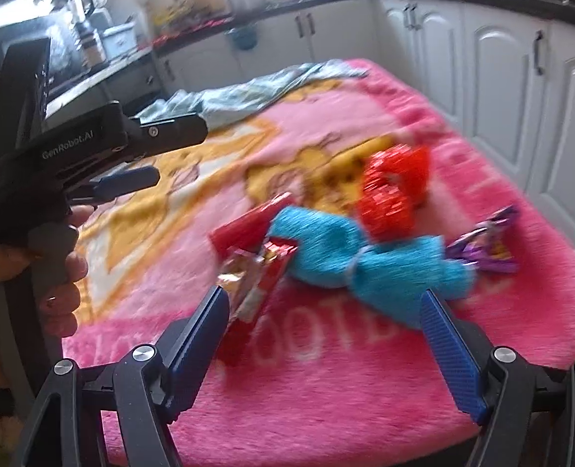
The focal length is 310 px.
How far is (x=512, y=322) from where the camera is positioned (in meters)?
0.171

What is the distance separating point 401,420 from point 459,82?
121.8cm

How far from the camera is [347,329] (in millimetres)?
217

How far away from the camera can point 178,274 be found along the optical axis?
0.309m

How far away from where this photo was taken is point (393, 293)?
7.98 inches

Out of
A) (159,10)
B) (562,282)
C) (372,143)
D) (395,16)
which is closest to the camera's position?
(562,282)

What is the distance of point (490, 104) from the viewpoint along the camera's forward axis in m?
0.812

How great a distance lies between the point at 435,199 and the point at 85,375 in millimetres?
311

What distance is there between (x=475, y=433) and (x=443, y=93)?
4.418 ft

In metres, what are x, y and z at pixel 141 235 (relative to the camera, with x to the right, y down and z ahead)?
(-0.200, 0.005, 0.382)

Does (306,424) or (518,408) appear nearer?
(518,408)

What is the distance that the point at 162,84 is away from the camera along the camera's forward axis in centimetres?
150.6

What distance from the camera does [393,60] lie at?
145.0 cm

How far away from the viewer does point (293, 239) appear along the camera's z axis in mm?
256

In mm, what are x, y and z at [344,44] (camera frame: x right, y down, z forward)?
(308, -1097, 1507)

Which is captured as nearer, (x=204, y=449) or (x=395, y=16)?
(x=204, y=449)

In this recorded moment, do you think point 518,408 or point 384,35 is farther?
point 384,35

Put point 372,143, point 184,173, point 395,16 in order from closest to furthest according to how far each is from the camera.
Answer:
point 372,143 < point 184,173 < point 395,16

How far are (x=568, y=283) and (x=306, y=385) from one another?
22.1 centimetres

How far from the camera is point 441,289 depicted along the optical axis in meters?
0.194

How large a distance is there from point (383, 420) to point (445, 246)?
0.155 m

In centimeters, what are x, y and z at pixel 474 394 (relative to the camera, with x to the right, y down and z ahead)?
(4.7, 4.4, 6.1)

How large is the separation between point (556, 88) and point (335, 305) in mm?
813
